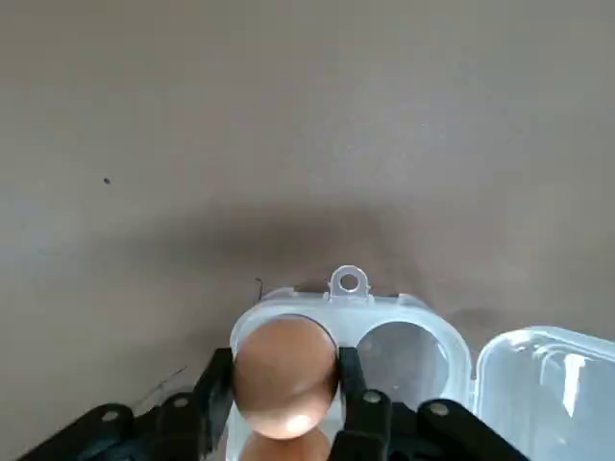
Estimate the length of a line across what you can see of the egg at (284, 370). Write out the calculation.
Actual size ≈ 4.3 cm
Edge pixels: (284, 316), (284, 438)
Apparent size = 438 - 316 = 122 px
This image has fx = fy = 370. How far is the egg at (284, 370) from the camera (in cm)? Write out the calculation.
Distance = focal length × actual size / apparent size = 370 × 4.3 / 122 = 13.0 cm
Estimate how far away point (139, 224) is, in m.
0.185
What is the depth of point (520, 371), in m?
0.144
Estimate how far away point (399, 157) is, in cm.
17.3
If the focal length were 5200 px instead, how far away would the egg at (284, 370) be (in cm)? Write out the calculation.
Distance = focal length × actual size / apparent size = 5200 × 4.3 / 122 = 183.3 cm
